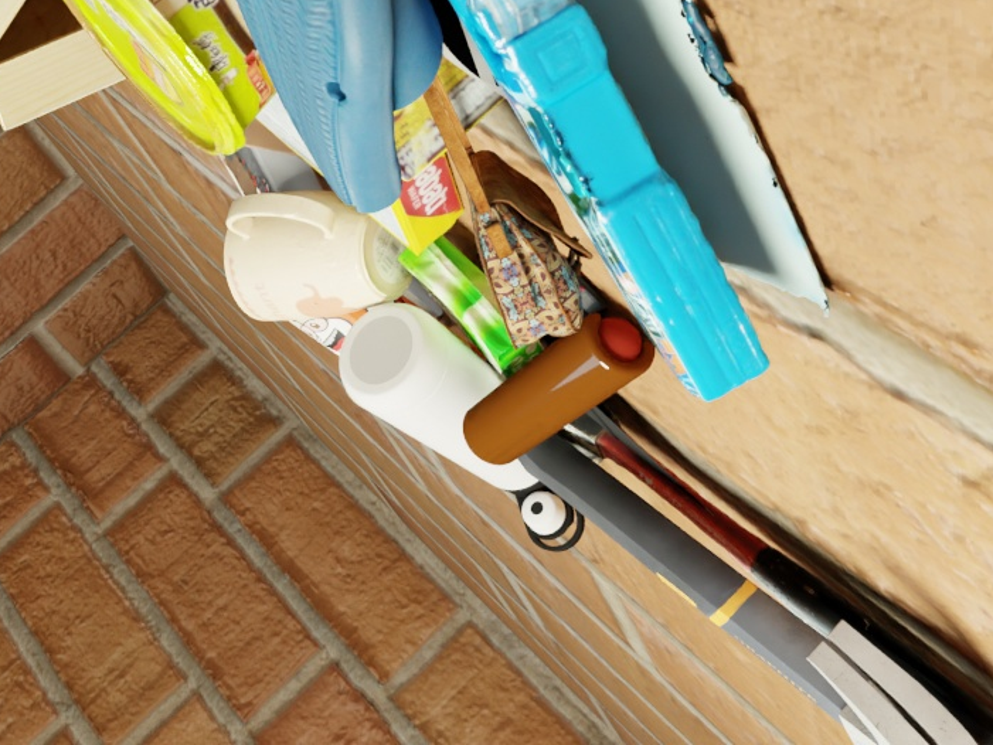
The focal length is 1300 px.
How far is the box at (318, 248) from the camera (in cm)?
94.6
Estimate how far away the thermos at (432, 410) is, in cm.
84.4
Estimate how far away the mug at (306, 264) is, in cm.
81.6
